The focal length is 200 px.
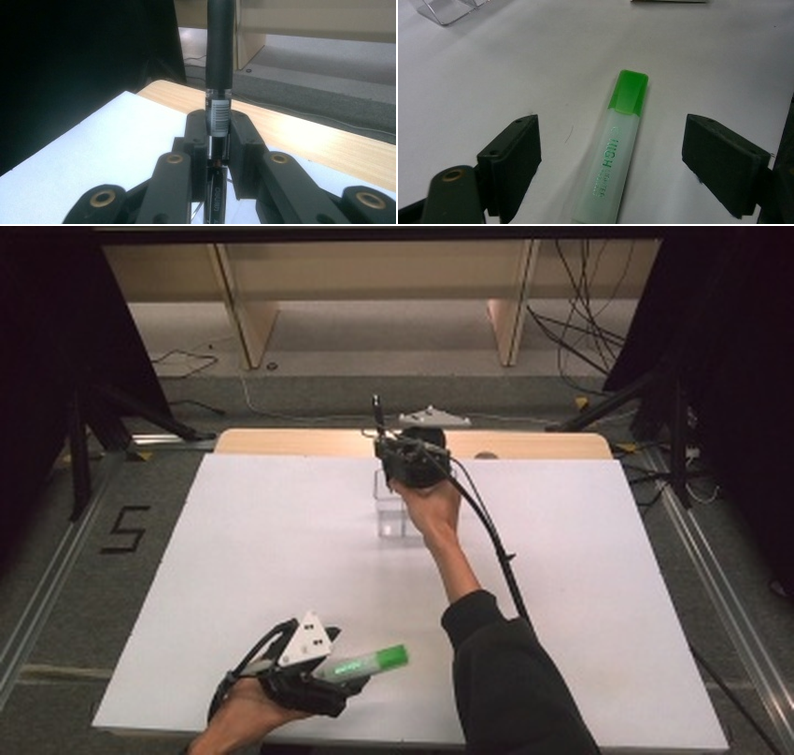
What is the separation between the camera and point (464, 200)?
0.051 meters

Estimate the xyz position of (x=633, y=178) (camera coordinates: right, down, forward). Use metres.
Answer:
(0.025, 0.043, 0.129)

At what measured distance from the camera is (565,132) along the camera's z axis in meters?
0.147

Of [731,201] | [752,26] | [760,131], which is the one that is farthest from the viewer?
[752,26]

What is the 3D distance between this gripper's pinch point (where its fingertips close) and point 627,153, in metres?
0.026

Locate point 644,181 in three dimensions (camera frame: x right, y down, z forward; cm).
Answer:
(3.1, 4.4, 12.8)

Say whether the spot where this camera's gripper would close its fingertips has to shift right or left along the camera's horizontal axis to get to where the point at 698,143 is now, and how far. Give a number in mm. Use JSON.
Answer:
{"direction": "right", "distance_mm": 34}

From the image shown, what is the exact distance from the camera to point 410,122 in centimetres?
15.4

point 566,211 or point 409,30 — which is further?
point 409,30

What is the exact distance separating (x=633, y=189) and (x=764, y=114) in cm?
11.9

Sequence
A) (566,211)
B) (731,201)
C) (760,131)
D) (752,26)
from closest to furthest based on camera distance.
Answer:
1. (731,201)
2. (566,211)
3. (760,131)
4. (752,26)

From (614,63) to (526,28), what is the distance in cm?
10.5

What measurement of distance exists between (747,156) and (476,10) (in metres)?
0.284

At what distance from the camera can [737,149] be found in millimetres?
67

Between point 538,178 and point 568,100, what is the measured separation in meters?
0.064

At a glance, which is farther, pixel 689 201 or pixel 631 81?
pixel 631 81

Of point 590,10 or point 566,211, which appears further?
point 590,10

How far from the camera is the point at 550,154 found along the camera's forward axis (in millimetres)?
139

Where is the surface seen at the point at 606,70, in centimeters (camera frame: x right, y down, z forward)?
(1.0, -3.6, 17.9)

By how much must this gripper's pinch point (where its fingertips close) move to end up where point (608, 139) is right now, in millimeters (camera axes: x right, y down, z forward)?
(-2, 11, 16)

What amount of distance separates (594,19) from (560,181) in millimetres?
173

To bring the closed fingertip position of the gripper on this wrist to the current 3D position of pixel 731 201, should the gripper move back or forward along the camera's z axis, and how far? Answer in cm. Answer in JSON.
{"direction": "back", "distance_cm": 4.2}

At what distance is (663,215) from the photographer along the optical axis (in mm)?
118

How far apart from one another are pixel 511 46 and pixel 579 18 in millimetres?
79

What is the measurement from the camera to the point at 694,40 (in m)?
0.199

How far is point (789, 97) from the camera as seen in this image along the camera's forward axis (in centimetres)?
16.1

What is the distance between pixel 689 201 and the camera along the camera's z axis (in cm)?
12.2
